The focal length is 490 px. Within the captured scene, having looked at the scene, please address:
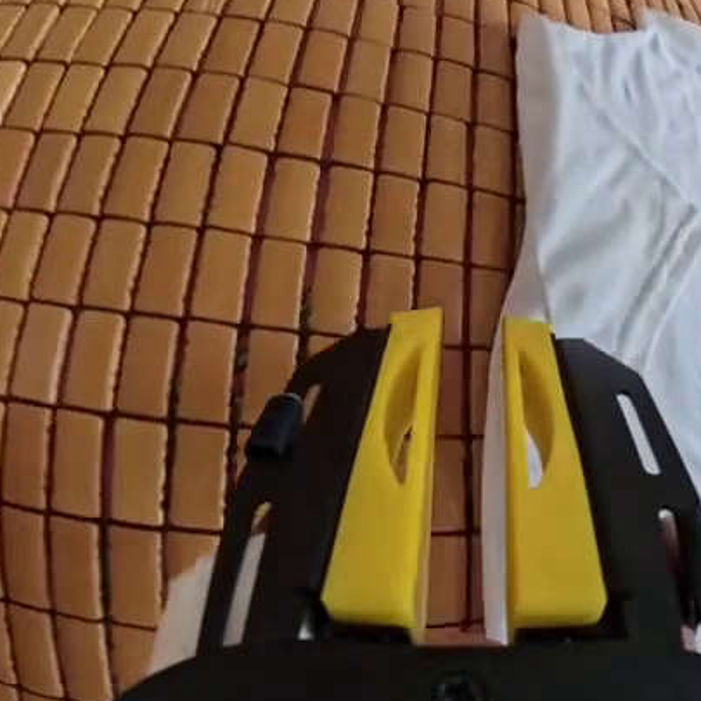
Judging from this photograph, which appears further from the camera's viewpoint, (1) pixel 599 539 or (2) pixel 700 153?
(2) pixel 700 153

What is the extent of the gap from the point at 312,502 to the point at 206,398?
147 millimetres

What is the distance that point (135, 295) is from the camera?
0.22m

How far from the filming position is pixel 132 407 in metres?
0.21

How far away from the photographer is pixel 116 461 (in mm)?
203

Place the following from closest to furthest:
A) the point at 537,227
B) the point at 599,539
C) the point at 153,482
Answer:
the point at 599,539, the point at 153,482, the point at 537,227

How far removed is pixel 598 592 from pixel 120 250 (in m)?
0.23

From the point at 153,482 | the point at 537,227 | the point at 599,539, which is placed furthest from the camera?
the point at 537,227

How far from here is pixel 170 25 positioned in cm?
24.3

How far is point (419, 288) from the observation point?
0.24 m

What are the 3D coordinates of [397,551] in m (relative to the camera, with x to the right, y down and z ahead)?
(0.006, 0.030, 0.070)

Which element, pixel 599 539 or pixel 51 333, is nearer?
pixel 599 539

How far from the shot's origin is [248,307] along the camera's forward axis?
22.5 cm

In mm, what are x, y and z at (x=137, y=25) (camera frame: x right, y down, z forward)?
(-137, -183, 240)

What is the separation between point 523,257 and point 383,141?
100 mm

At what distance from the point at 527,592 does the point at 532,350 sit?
0.06 meters

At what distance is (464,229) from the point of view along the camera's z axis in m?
0.25

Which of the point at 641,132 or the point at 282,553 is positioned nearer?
the point at 282,553

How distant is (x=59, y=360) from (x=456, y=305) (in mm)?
191

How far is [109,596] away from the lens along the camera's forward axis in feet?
0.63

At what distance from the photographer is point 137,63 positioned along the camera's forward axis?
0.774ft

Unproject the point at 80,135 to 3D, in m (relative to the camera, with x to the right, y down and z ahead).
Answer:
(-0.149, -0.107, 0.229)
